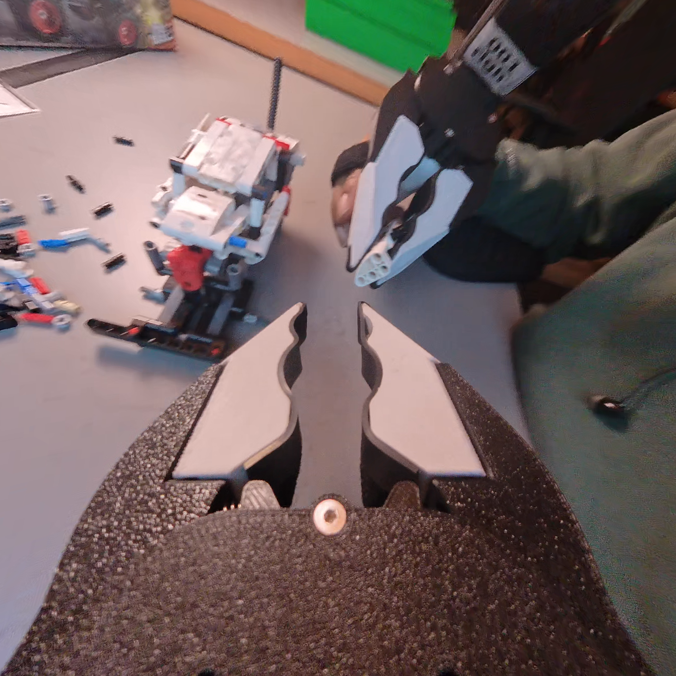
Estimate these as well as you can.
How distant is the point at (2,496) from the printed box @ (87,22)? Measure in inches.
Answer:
I'd say 20.9 in.
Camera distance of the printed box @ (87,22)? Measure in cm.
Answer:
The depth is 34.8 cm.
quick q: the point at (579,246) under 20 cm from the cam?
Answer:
no
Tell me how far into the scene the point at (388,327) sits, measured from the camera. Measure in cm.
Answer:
Depth: 11.6 cm.
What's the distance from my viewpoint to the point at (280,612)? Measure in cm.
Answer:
I'd say 4.1 cm.
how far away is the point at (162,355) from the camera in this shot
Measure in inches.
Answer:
It's 7.3 in away.
